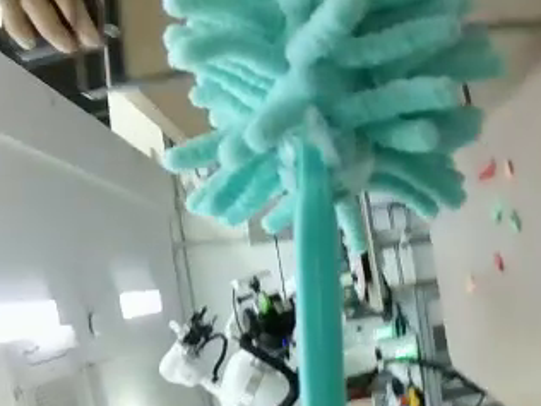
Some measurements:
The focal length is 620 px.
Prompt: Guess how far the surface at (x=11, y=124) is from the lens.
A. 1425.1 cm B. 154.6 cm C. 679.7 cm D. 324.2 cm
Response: D. 324.2 cm

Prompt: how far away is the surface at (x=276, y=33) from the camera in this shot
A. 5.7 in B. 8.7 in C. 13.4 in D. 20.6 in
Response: A. 5.7 in

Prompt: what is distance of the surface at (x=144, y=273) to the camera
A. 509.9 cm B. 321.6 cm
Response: A. 509.9 cm

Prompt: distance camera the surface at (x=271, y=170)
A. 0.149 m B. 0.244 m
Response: A. 0.149 m

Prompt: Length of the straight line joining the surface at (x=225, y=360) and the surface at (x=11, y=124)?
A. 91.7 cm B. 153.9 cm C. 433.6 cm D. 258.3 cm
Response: D. 258.3 cm

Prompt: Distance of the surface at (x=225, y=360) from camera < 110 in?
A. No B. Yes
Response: B. Yes

